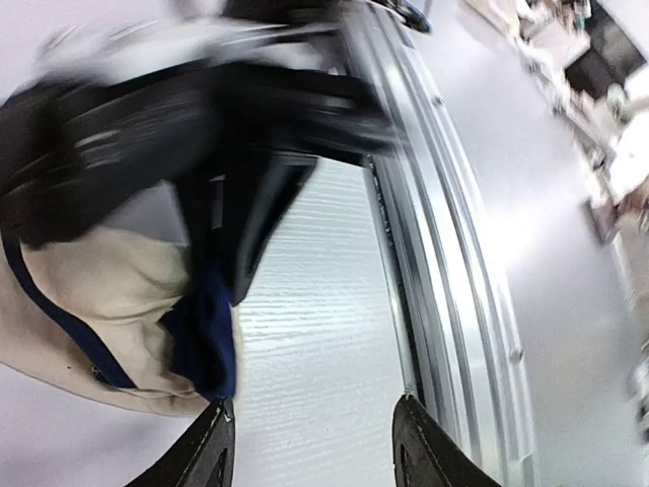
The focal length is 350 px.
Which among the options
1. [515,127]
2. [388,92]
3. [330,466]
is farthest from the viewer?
[515,127]

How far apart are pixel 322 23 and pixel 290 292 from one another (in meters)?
0.135

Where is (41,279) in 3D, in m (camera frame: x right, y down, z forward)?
(-0.113, 0.017, 0.111)

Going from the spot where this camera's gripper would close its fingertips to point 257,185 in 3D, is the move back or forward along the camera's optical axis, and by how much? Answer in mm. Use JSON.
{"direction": "forward", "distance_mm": 21}

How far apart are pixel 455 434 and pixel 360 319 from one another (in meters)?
0.103

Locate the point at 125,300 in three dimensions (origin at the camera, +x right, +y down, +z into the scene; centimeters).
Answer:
(-7.8, 2.6, 12.6)

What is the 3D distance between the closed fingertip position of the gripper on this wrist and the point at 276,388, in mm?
77

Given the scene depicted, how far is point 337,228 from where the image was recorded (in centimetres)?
21.8

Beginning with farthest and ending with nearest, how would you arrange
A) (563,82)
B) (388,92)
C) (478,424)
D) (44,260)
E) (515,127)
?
(563,82) → (515,127) → (388,92) → (478,424) → (44,260)

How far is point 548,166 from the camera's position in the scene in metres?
0.401

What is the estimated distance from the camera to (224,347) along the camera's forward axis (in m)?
0.133

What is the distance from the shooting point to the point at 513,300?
25.0cm

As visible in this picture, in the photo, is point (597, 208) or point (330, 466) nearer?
point (330, 466)

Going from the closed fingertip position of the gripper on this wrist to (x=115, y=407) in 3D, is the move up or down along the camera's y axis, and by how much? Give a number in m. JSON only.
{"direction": "down", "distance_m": 0.025}

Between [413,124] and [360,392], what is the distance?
8.62 inches

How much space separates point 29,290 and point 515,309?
0.320 metres

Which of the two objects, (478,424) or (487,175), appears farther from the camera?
(487,175)

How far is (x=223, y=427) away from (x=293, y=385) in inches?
3.65

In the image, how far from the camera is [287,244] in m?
0.198

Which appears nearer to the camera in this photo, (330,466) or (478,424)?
(330,466)

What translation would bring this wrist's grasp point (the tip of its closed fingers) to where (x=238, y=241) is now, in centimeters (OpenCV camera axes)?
(-2.9, -5.1, 3.6)

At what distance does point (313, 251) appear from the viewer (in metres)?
0.204

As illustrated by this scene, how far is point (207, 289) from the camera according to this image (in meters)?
0.139

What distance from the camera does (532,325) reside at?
0.829 feet

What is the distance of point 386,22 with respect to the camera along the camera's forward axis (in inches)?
13.79

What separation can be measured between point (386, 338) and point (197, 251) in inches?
5.00

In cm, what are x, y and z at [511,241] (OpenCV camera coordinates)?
(17.9, 0.4, 28.0)
